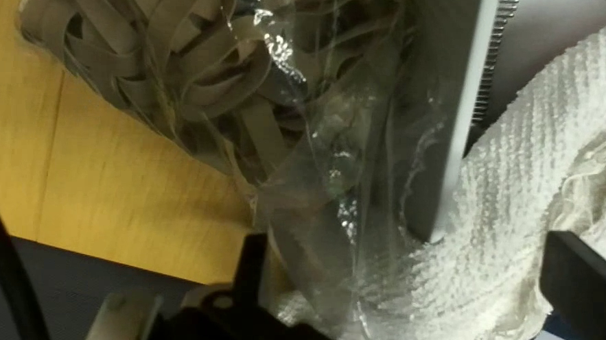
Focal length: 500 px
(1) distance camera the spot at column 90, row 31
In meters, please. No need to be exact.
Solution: 0.22 m
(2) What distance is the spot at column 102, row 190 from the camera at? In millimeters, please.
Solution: 390 mm
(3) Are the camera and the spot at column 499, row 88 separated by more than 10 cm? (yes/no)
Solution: yes
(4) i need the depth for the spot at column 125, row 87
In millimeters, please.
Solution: 231 mm
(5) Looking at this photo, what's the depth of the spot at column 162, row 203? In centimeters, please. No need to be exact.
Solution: 40 cm
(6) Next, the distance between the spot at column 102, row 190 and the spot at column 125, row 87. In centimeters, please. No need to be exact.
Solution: 18 cm
